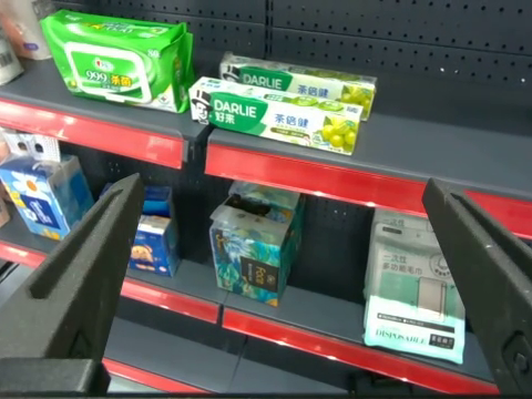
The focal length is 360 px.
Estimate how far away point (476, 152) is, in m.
0.448
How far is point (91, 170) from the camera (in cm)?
80.2
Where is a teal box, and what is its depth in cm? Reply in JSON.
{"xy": [45, 183], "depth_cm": 67.7}
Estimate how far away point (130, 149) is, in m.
0.469
